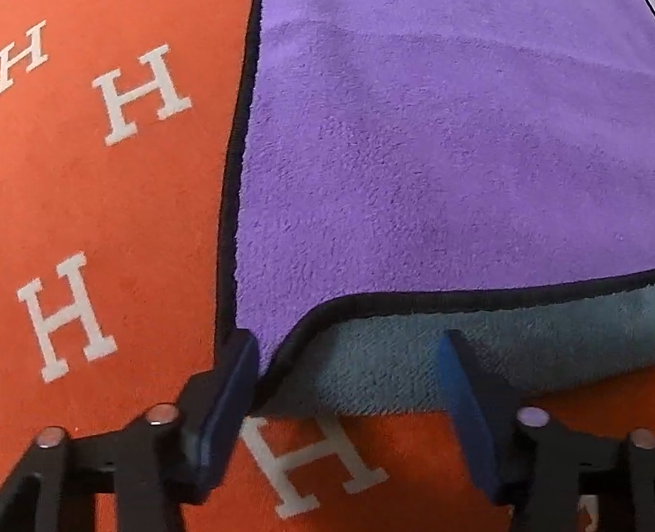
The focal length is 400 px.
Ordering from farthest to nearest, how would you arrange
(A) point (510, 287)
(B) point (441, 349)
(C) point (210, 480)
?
(A) point (510, 287) → (B) point (441, 349) → (C) point (210, 480)

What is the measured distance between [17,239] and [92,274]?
0.054 meters

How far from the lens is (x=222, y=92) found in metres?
0.163

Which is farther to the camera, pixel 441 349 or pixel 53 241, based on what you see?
pixel 53 241

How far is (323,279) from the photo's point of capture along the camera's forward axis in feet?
0.466

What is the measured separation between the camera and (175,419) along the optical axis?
7.7 cm

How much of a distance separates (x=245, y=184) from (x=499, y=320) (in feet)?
0.349

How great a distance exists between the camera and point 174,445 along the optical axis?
0.074 m

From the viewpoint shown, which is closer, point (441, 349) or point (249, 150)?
point (441, 349)

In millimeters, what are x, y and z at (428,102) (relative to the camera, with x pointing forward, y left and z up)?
(156, -43, 69)

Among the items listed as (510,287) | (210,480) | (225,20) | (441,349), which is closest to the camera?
(210,480)

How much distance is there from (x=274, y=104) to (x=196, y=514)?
17.3 cm

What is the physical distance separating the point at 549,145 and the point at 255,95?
0.133 m

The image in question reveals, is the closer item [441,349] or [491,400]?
[491,400]

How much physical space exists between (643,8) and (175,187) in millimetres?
345

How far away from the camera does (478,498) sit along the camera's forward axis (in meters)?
0.134

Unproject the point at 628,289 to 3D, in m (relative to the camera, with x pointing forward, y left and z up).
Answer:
(0.133, -0.126, -0.012)

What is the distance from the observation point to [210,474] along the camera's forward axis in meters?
0.073

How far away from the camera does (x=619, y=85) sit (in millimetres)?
163

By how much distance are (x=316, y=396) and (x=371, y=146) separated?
9.6 cm

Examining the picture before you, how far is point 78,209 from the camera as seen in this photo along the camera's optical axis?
0.503 ft

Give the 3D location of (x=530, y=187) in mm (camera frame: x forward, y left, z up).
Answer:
(149, -85, 32)

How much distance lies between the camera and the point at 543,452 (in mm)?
65
